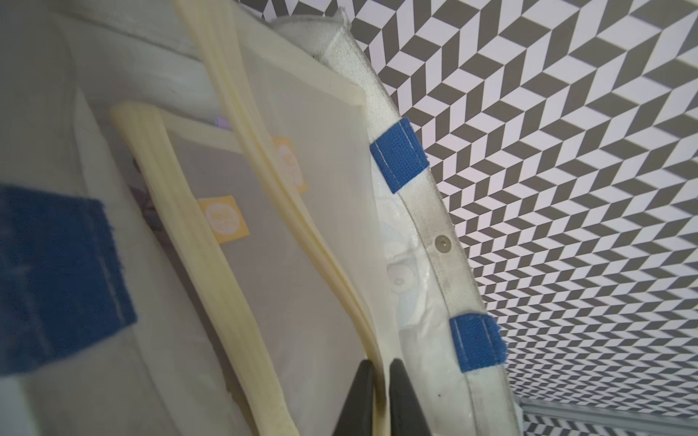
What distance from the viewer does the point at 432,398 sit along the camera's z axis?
0.628 ft

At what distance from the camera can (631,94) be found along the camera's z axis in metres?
0.210

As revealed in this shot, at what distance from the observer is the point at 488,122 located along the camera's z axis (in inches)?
10.40

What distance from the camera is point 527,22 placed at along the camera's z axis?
7.97 inches

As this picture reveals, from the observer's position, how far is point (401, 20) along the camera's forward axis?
22.9 cm

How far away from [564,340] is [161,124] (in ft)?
2.131

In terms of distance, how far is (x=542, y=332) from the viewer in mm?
472

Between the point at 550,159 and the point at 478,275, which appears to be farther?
the point at 478,275

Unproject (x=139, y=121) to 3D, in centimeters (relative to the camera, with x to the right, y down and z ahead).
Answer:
(-8.6, -3.8, 9.5)

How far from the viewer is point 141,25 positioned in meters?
0.102

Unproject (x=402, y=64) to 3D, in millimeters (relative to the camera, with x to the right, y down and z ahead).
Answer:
(44, -156, 252)

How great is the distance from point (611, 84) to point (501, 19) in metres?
0.109

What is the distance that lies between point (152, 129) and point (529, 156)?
32.6 centimetres

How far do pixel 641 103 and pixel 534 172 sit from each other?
0.304 feet

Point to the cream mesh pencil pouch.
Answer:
[321, 159]

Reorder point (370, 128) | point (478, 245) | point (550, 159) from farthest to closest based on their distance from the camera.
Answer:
1. point (478, 245)
2. point (550, 159)
3. point (370, 128)

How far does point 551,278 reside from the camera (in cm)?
38.0

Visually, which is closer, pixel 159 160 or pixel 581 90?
pixel 159 160
